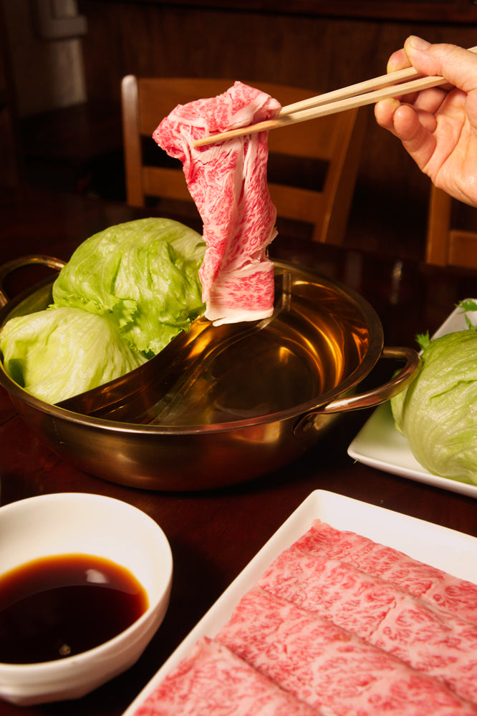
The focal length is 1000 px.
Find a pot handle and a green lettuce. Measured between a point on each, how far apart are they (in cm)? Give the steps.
Pot handle: pixel (374, 392), depth ≈ 68.2 cm
Green lettuce: pixel (137, 280), depth ≈ 80.3 cm
Gap in the image plane ≈ 19.4 cm
Depth gap = 80.3 - 68.2 = 12.1 cm
Straight-line distance = sqrt(gap in the image plane^2 + depth gap^2) = sqrt(19.4^2 + 12.1^2) = 22.9 cm
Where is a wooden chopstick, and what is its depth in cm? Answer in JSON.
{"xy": [336, 102], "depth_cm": 73.6}
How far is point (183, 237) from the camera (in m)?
0.858
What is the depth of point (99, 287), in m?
0.810
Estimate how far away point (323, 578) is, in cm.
62.5
